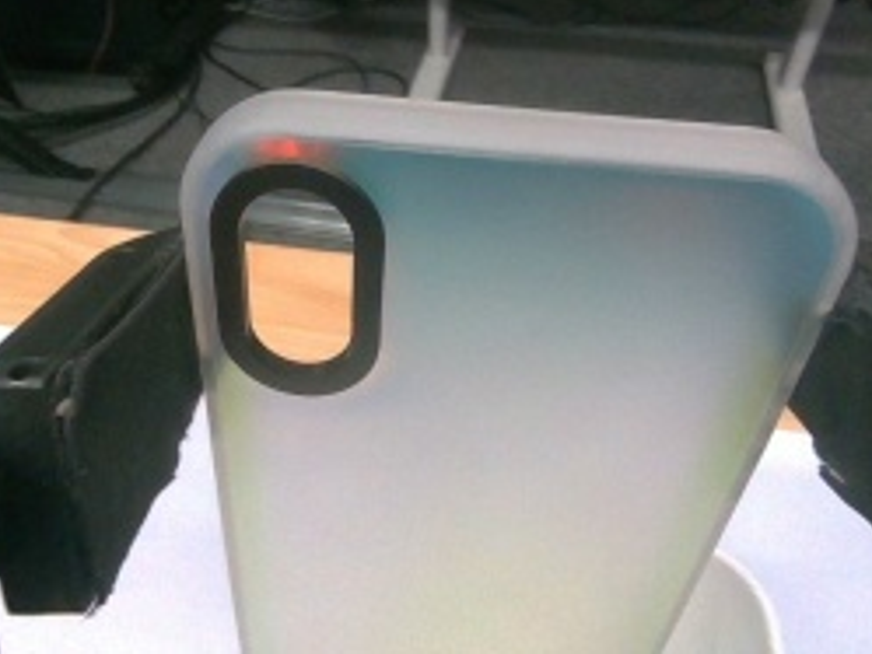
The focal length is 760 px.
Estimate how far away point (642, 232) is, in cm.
7.6
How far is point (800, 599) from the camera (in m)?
0.290
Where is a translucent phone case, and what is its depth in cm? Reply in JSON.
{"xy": [481, 477], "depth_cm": 9.4}
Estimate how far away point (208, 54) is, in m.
1.809
